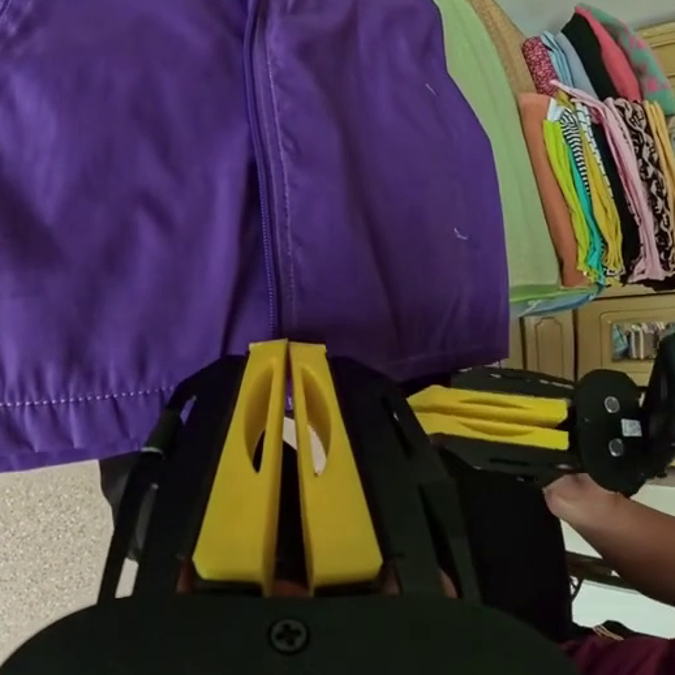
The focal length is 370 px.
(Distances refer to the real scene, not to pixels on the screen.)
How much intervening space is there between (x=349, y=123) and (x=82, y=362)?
29.7 cm

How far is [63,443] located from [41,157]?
15.7cm

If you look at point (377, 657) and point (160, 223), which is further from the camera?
point (160, 223)

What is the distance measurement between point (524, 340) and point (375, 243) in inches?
86.30

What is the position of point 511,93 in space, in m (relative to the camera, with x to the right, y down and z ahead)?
(0.545, -0.735, 0.917)

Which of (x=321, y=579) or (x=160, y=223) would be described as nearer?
(x=321, y=579)

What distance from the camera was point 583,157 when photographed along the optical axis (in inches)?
31.81

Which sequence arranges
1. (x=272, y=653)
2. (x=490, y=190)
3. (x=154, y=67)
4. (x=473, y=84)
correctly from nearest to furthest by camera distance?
(x=272, y=653), (x=154, y=67), (x=490, y=190), (x=473, y=84)

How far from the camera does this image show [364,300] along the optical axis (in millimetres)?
294

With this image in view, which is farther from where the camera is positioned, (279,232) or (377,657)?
(279,232)

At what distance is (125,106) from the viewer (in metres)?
0.178

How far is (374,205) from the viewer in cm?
32.6

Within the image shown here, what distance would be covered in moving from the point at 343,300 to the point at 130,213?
0.527ft

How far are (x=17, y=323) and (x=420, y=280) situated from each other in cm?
33.9

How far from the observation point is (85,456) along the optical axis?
154 millimetres

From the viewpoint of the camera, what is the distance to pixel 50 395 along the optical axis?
141 millimetres

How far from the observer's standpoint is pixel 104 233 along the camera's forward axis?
168 mm

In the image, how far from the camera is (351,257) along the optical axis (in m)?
0.285

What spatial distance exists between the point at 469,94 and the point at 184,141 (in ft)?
2.354

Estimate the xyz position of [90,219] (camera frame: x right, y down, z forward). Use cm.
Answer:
(-13.1, -6.6, 16.3)

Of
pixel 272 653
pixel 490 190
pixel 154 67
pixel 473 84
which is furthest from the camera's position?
pixel 473 84

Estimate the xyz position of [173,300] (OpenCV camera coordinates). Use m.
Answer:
(-0.091, -0.022, 0.192)

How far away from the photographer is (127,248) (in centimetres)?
17.6
